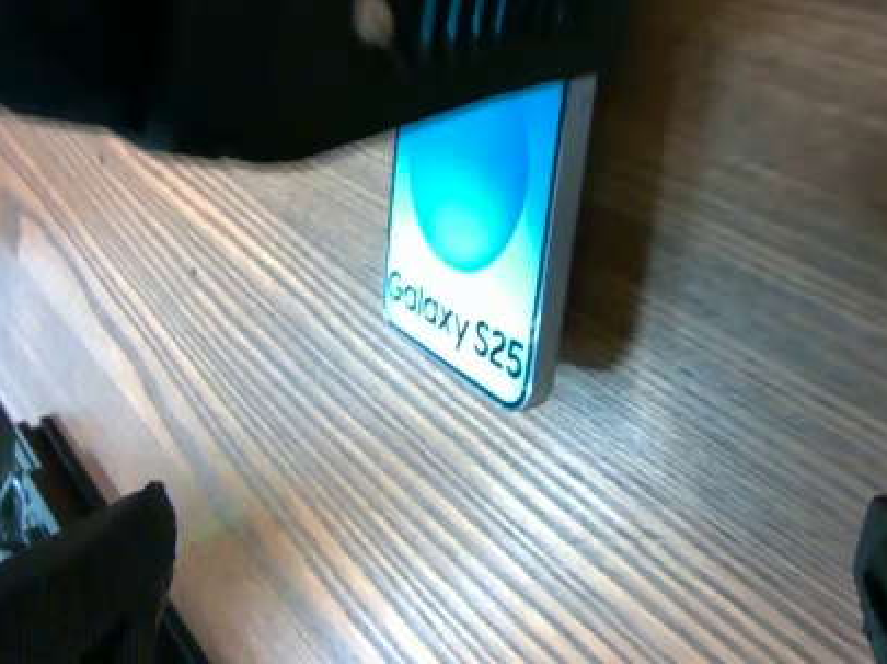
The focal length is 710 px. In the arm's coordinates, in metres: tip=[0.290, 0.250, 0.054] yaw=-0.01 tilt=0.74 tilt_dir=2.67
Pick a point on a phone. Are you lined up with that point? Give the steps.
Phone: at (491, 158)
Going straight down, the gripper lands at: (724, 406)
Offset right in the picture ≈ -0.048 m
Offset up in the picture ≈ 0.051 m
Picture right, in the arm's axes = (cos(yaw), sin(yaw)) = (cos(-0.01), sin(-0.01)) = (1.000, -0.010)
Picture up, in the arm's axes = (-sin(yaw), cos(yaw)) = (0.010, 1.000)
Move = offset right × picture right + offset up × picture up = -0.048 × (1.000, -0.010) + 0.051 × (0.010, 1.000) = (-0.047, 0.051) m
Goal = tip + move = (0.290, 0.250) + (-0.047, 0.051) = (0.243, 0.301) m
Distance to move = √((-0.047)² + 0.051²) = 0.069 m
Lined up (within 0.02 m)? 0.069 ≥ 0.02, so no
